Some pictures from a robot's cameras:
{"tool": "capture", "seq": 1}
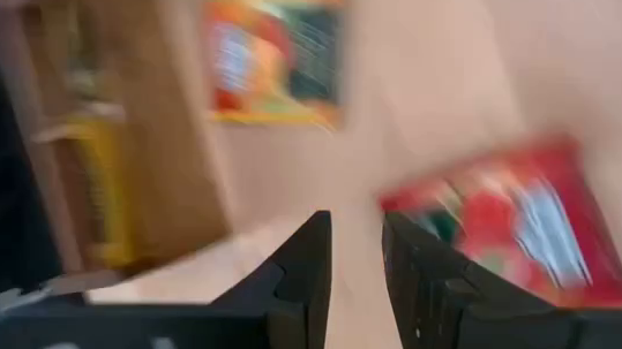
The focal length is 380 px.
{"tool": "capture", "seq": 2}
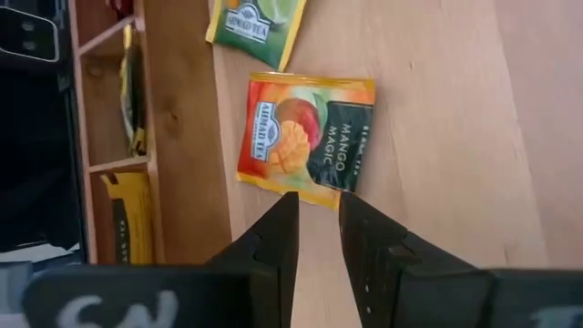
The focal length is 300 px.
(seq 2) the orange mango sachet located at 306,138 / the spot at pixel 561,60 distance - 10.4 centimeters
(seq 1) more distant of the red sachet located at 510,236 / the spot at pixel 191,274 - The spot at pixel 191,274
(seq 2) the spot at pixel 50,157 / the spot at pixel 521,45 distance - 81.2 centimeters
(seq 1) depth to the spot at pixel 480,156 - 14.2 centimeters
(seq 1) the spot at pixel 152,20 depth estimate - 20.4 centimeters
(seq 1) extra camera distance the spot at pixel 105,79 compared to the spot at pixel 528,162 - 4.3 centimeters
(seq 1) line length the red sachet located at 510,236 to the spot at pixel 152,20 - 20.4 centimeters
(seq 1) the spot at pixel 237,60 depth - 18.9 centimeters
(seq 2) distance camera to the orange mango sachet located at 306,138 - 15.4 centimeters
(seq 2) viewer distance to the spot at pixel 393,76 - 13.5 centimeters
